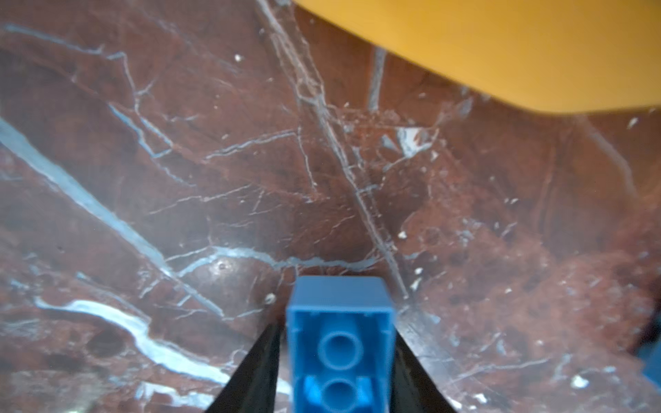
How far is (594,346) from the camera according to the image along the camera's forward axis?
9.7 cm

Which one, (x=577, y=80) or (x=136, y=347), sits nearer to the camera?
(x=577, y=80)

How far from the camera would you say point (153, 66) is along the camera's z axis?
0.080m

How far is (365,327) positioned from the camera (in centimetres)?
8.1

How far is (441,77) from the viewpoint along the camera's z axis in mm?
80

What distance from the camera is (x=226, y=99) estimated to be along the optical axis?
0.082 metres

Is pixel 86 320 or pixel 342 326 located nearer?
pixel 342 326

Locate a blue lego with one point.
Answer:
(340,353)

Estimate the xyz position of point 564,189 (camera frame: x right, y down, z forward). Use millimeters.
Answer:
(87, -5, 85)

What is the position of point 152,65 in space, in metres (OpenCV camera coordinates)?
(-0.061, -0.045, 0.080)

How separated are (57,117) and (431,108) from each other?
0.438 feet

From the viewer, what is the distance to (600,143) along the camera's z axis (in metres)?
0.082

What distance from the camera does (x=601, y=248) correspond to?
89 millimetres

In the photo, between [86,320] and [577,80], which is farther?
[86,320]

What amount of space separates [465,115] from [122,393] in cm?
17.9

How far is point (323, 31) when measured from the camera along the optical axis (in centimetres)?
7.7

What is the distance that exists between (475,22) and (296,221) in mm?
84

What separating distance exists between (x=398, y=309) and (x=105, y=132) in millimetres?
128
